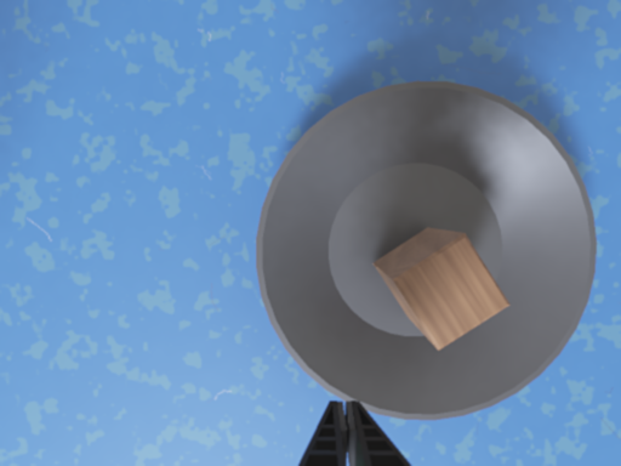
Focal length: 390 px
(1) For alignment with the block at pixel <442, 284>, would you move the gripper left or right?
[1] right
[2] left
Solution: 1
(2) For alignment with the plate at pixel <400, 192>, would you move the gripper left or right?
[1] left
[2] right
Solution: 2
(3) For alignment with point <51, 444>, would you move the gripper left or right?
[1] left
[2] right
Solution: 1
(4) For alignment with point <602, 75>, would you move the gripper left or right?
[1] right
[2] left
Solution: 1
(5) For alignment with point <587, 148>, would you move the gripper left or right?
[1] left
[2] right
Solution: 2
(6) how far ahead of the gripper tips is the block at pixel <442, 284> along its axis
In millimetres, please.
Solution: 9 mm
